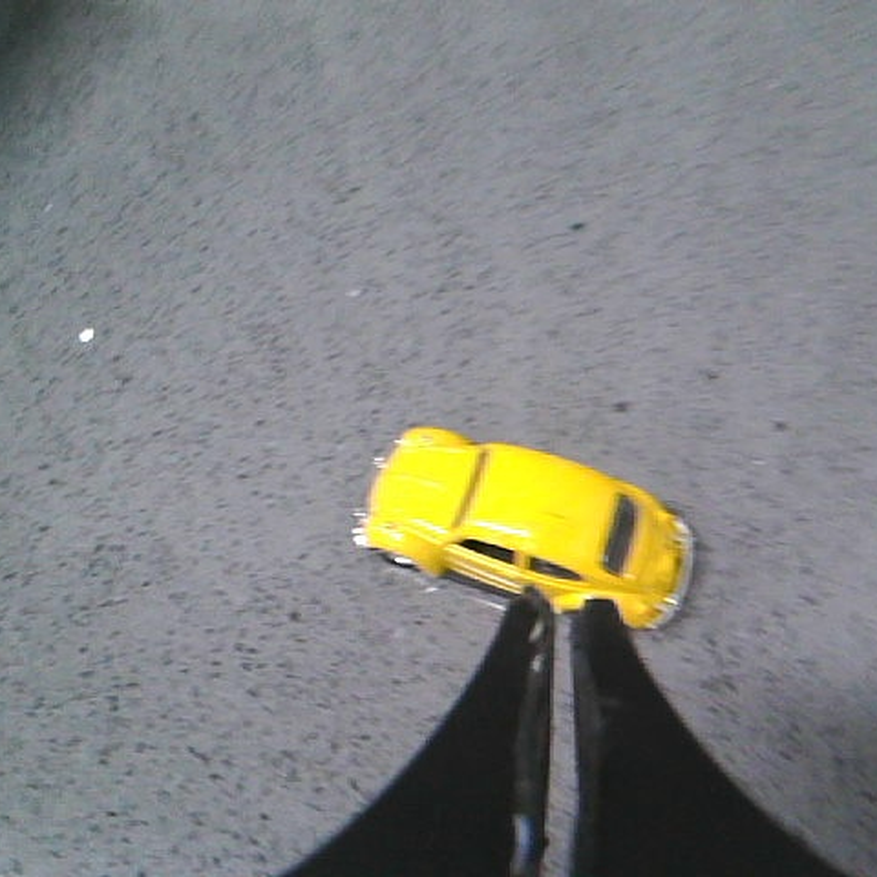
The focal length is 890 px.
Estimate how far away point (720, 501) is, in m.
0.322
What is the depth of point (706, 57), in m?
0.441
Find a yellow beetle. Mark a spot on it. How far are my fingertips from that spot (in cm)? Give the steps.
Where the fingertips would meet: pixel (562, 662), depth ≈ 11.7 cm
Yellow beetle: pixel (510, 519), depth ≈ 27.8 cm
Ahead = object depth - fingertip depth = 27.8 - 11.7 = 16.1 cm
Right of the fingertips ≈ -1.5 cm
Down from the fingertips ≈ 0.0 cm
Total distance = sqrt(ahead^2 + right^2 + down^2) = sqrt(16.1^2 + (-1.5)^2 + 0.0^2) = 16.2 cm
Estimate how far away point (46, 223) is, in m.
0.381
